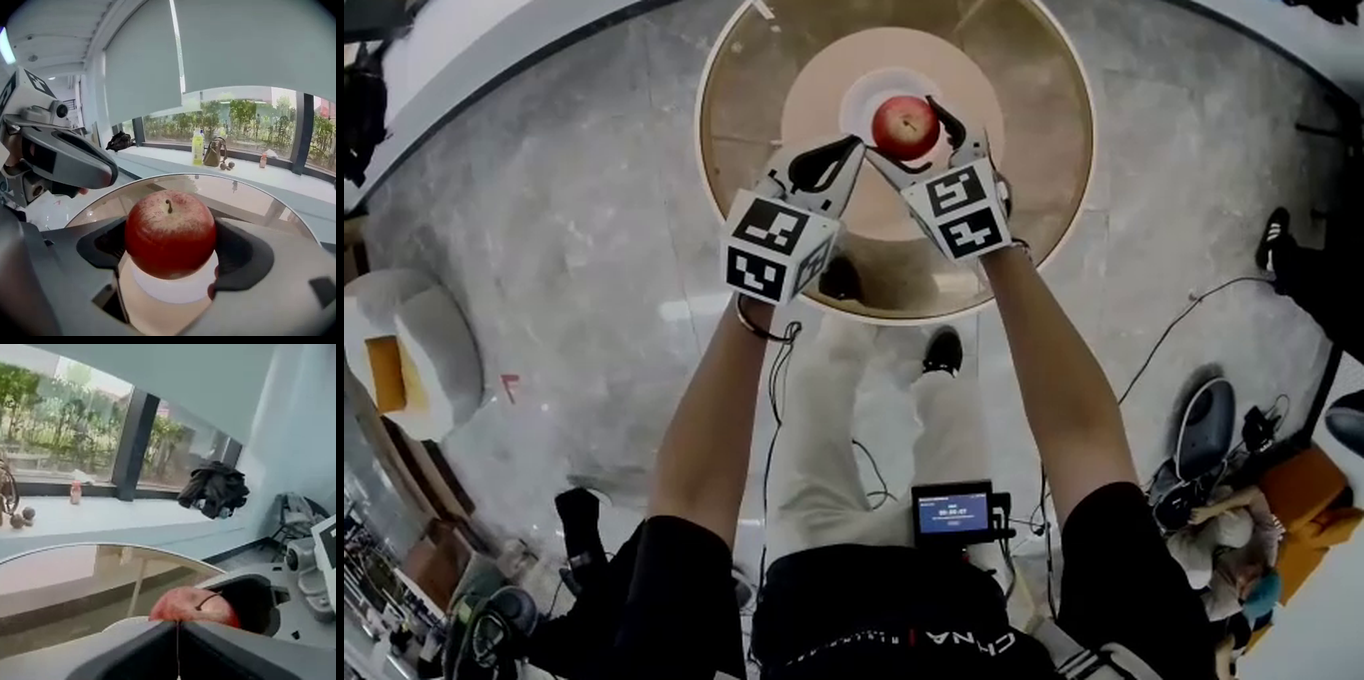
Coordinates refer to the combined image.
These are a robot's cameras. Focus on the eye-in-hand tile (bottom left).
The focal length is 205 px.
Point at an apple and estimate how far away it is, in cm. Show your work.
Location: (180, 605)
Endpoints: (156, 602), (231, 607)
Apparent size = √((231 - 156)² + (607 - 602)²) = 75 px
True size ≈ 6.5 cm
Distance = focal length × true size / apparent size = 205 × 6.5 / 75 = 17.8 cm
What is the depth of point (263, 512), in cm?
194.9
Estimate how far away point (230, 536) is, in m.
1.615
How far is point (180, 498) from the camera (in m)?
1.348
